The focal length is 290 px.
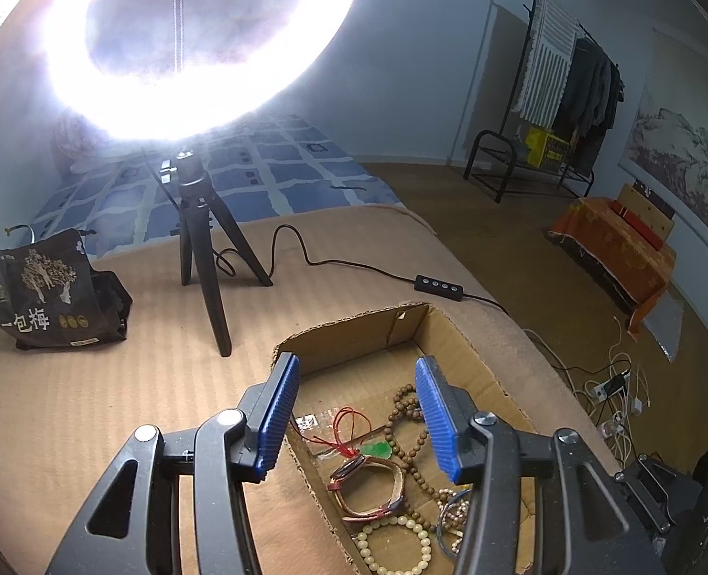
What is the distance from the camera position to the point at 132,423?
203 mm

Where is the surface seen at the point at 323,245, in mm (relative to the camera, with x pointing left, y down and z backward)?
(46, -63, -444)

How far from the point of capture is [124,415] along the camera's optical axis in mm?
205

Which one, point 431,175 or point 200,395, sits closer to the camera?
point 200,395

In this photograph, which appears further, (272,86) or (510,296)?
(510,296)

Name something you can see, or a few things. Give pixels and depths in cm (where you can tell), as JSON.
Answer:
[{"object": "green pendant", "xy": [377, 449], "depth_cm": 22.8}, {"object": "black bag", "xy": [49, 296]}]

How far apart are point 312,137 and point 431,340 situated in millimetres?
894

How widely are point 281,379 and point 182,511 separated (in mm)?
205

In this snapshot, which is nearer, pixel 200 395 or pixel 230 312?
pixel 200 395

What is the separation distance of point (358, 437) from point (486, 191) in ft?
5.900

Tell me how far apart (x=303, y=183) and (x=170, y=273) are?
37.0cm

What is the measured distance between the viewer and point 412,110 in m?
1.541

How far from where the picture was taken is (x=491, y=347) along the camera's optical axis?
340 mm

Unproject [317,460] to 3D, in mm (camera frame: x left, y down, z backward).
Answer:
(31, 144, -215)

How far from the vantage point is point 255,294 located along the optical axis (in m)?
0.355

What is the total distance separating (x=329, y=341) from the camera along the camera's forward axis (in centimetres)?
26.1

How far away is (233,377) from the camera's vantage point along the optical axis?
0.268 meters

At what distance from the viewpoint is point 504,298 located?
3.067 feet
